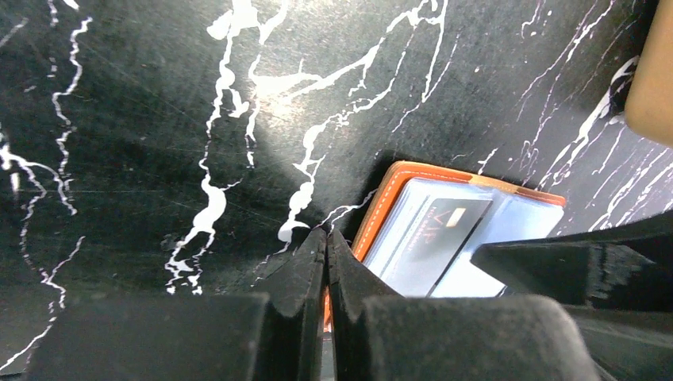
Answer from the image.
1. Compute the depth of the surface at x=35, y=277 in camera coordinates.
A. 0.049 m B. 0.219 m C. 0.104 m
C.
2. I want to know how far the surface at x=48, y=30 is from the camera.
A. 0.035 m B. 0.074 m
B.
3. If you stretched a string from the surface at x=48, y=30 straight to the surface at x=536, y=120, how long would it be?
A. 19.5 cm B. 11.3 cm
A.
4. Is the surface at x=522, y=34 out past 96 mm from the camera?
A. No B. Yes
B.
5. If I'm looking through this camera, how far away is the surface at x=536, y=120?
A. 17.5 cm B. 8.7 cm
A.
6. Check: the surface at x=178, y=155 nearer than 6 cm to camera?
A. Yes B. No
B.
